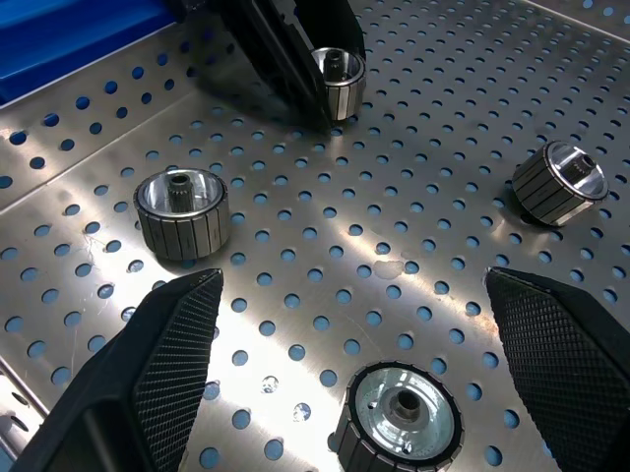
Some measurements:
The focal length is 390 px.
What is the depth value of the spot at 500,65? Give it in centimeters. 30.0 cm from the camera.
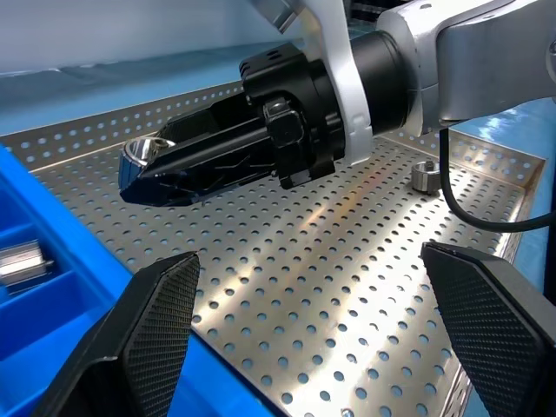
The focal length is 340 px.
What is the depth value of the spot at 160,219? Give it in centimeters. 29.6 cm from the camera.
